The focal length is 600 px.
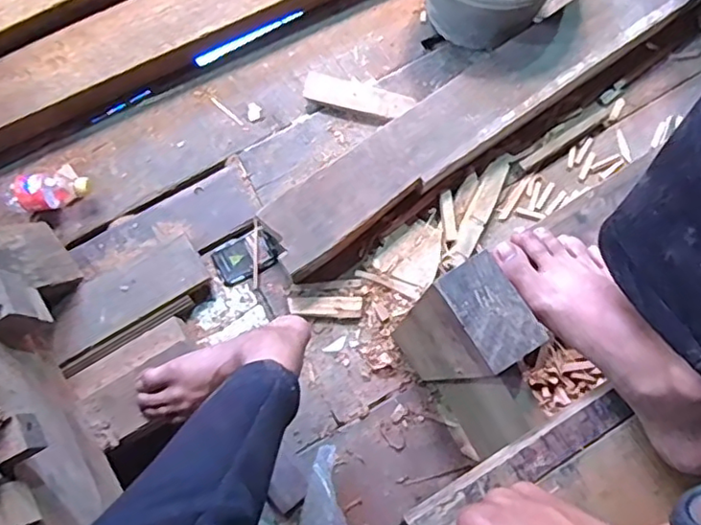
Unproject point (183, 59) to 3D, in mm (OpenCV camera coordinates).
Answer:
(-295, -358, 1067)

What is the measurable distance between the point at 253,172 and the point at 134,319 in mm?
313

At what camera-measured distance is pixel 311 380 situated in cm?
98.9

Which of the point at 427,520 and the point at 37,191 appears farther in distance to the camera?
the point at 37,191

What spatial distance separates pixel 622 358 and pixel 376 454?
1.903ft

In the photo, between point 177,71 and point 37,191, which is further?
point 177,71

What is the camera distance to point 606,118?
42.53 inches

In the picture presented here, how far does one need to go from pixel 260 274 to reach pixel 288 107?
0.301 meters

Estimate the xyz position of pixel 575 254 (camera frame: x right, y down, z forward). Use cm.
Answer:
(20.2, -0.7, 54.1)

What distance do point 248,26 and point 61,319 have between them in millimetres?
574

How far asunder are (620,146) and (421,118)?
38.1 centimetres

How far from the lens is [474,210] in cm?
102.8

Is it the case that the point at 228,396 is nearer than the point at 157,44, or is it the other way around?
the point at 228,396

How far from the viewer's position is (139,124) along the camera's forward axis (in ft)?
3.419

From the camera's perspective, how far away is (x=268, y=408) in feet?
1.955

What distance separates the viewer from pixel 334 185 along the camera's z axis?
951 millimetres

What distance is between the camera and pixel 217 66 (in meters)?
1.080

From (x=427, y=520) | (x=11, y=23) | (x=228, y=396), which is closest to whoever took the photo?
(x=427, y=520)

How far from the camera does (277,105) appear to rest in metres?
1.065

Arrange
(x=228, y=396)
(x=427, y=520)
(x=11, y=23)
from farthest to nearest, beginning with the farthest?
1. (x=11, y=23)
2. (x=228, y=396)
3. (x=427, y=520)

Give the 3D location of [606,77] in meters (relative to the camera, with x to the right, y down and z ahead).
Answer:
(0.460, -0.334, 1.087)

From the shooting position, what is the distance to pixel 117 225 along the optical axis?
39.98 inches

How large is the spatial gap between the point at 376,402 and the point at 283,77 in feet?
1.934
